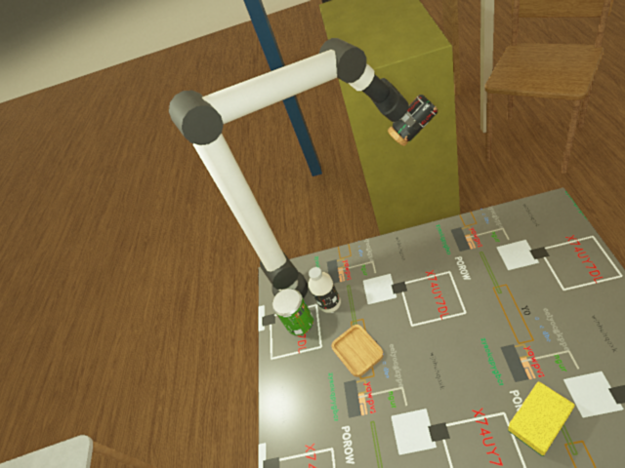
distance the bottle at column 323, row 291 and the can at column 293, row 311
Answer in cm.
8.7
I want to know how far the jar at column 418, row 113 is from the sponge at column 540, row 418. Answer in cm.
68.5
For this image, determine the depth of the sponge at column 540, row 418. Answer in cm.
75.8
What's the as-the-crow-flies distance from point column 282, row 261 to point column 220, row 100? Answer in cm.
42.8
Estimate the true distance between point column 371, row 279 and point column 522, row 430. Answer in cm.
48.3
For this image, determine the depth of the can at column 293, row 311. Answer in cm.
98.4
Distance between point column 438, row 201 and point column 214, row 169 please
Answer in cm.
142.4
